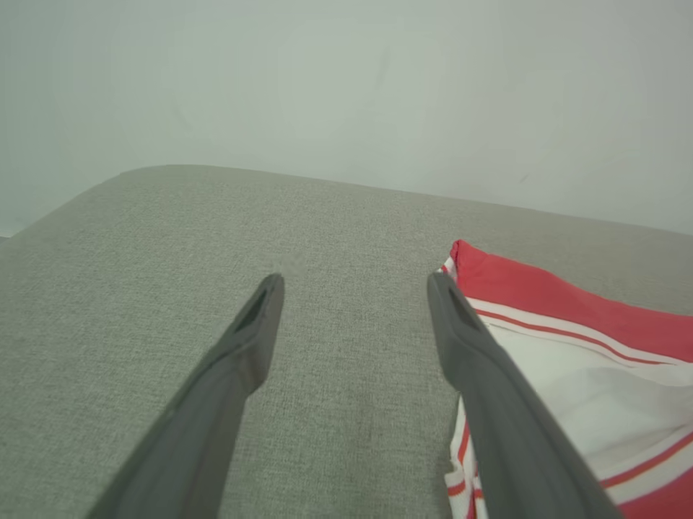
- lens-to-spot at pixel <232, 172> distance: 45 cm
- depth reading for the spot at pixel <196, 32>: 51 cm
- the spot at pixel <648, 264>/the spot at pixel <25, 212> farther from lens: the spot at pixel <25, 212>
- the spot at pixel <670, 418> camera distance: 17 cm
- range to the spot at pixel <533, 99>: 53 cm
